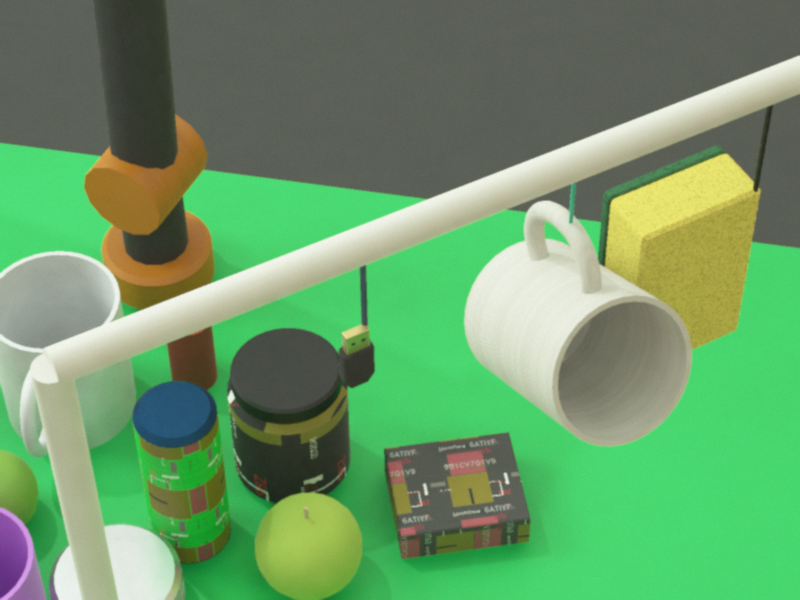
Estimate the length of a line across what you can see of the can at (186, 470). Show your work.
Actual size ≈ 5.2 cm
Opposite edges: (142, 478), (223, 465)
Size in pixels = √((223 - 142)² + (478 - 465)²) = 82 px
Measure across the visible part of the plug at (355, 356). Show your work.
Actual size ≈ 1.7 cm
Opposite edges: (339, 356), (374, 356)
Size in pixels = 374 - 339 = 35 px
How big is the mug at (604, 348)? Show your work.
Actual size ≈ 11.9 cm
Opposite edges: (490, 261), (676, 403)
Size in pixels = √((676 - 490)² + (403 - 261)²) = 234 px
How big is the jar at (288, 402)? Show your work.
Actual size ≈ 11.2 cm
Opposite edges: (280, 328), (299, 493)
Size in pixels = √((299 - 280)² + (493 - 328)²) = 166 px
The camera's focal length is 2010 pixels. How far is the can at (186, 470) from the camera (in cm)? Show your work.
Distance from the camera = focal length × actual size / size in pixels = 2010 × 5.2 / 82 = 127.5 cm
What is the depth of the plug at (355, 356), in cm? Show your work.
Distance from the camera = focal length × actual size / size in pixels = 2010 × 1.7 / 35 = 97.6 cm
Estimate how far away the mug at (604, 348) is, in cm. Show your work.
Distance from the camera = focal length × actual size / size in pixels = 2010 × 11.9 / 234 = 102.2 cm
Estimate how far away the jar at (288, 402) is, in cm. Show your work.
Distance from the camera = focal length × actual size / size in pixels = 2010 × 11.2 / 166 = 135.6 cm
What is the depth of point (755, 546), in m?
1.34
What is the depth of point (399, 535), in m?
1.33
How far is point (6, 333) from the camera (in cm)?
139.5
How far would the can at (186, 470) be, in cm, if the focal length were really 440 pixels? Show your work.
Distance from the camera = focal length × actual size / size in pixels = 440 × 5.2 / 82 = 27.9 cm
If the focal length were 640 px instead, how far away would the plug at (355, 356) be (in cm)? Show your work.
Distance from the camera = focal length × actual size / size in pixels = 640 × 1.7 / 35 = 31.1 cm
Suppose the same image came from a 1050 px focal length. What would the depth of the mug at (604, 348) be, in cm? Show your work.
Distance from the camera = focal length × actual size / size in pixels = 1050 × 11.9 / 234 = 53.4 cm
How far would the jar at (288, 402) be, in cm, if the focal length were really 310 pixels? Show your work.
Distance from the camera = focal length × actual size / size in pixels = 310 × 11.2 / 166 = 20.9 cm
